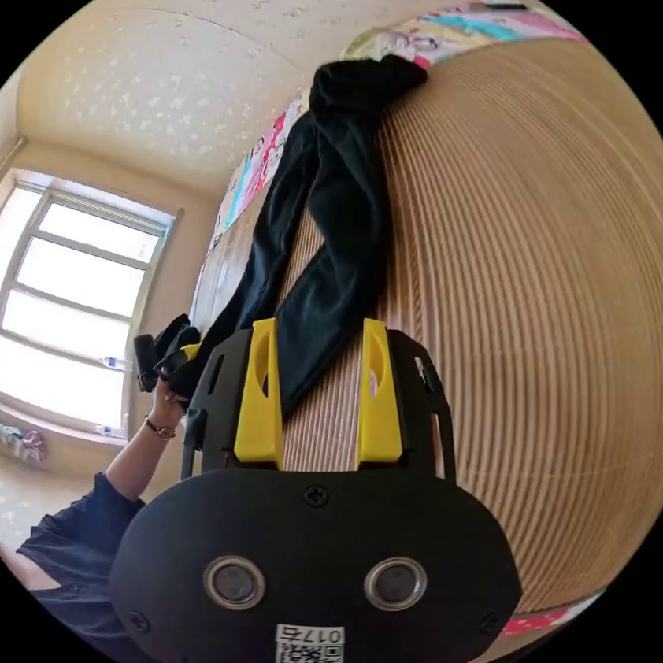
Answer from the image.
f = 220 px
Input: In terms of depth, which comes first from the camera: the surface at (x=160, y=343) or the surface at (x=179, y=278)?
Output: The surface at (x=160, y=343).
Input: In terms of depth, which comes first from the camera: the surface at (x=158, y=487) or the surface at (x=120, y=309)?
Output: The surface at (x=158, y=487).
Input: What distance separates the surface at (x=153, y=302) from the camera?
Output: 4.2 feet.
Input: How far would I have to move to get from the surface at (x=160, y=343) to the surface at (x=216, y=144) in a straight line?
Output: 4.8 feet.
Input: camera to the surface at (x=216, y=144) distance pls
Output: 3.6 feet.
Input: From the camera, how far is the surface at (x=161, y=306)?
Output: 4.4 feet.
